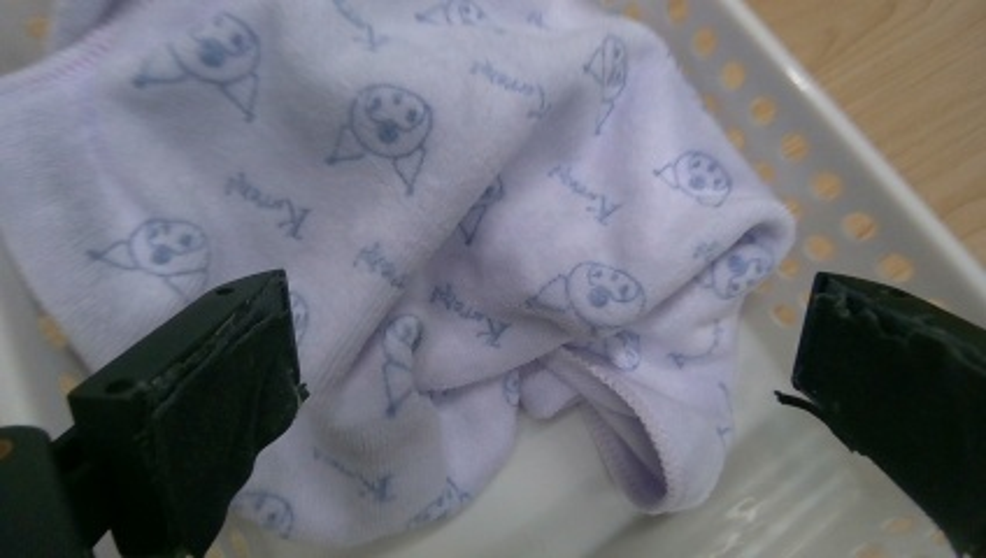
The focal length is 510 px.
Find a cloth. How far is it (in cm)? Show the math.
Position in the image: (501, 266)
Edges: (24, 273), (768, 273)
Size in pixels = 768 - 24 = 744 px
True size ≈ 20.1 cm
Distance = focal length × true size / size in pixels = 510 × 20.1 / 744 = 13.8 cm
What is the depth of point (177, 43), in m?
0.125
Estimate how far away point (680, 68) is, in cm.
18.2
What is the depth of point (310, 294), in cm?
12.8
